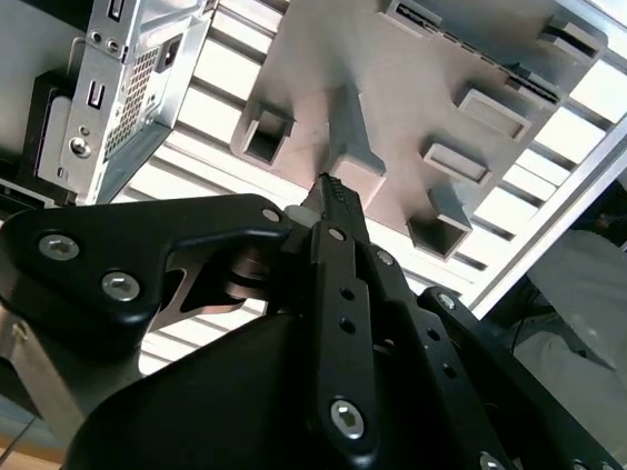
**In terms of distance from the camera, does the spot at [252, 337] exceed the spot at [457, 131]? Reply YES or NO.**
NO

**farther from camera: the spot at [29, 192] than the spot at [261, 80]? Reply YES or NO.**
NO

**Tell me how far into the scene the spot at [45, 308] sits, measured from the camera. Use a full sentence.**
Seen from the camera, the spot at [45, 308] lies at a depth of 71 mm.

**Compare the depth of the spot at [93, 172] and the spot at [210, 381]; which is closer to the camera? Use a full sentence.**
Of the spot at [93, 172] and the spot at [210, 381], the shallower in depth is the spot at [210, 381].

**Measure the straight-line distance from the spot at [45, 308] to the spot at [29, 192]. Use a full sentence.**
The distance from the spot at [45, 308] to the spot at [29, 192] is 168 mm.

